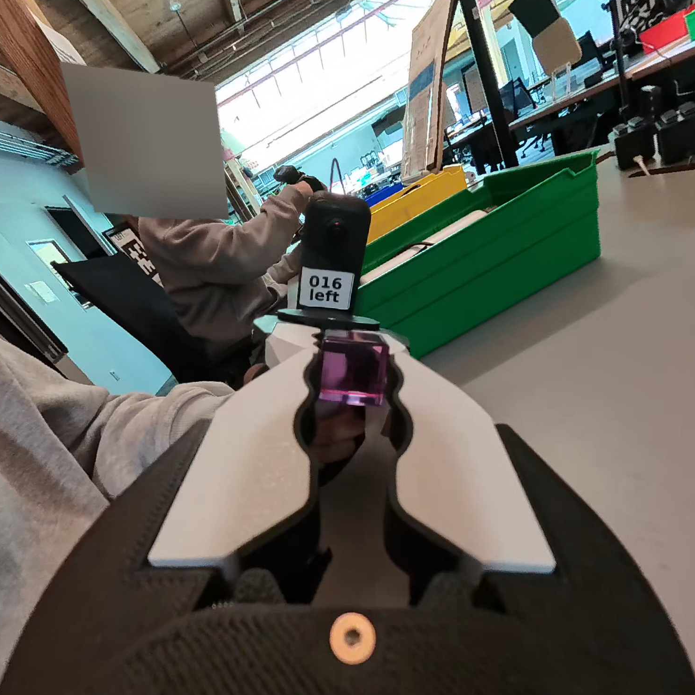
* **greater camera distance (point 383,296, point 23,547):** point 383,296
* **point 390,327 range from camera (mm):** 380
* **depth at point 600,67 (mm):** 2369
